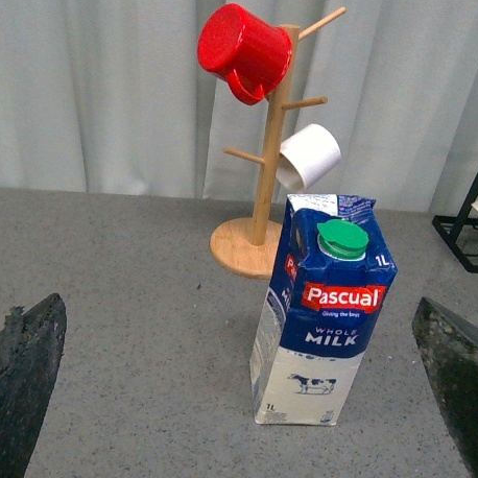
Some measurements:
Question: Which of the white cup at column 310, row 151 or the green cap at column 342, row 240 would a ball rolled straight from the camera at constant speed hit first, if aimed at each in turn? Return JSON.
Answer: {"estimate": "the green cap"}

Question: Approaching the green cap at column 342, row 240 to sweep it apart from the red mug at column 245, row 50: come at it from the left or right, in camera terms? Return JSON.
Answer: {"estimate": "left"}

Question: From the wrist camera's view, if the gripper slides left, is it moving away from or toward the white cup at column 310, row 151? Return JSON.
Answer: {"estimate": "away from"}

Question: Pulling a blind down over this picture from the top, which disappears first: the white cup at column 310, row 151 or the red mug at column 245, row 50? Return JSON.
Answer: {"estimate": "the red mug"}

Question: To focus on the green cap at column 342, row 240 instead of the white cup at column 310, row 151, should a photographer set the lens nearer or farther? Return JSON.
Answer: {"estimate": "nearer"}

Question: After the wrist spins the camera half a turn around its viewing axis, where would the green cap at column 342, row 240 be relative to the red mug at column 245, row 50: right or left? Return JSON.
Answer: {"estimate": "left"}

